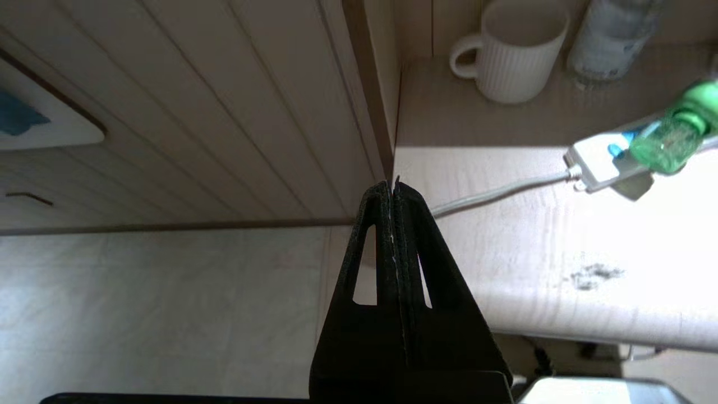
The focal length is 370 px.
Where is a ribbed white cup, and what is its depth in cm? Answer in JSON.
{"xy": [517, 42], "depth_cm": 40.5}
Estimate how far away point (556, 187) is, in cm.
39.4
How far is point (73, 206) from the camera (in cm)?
109.7
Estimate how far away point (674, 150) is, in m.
0.320
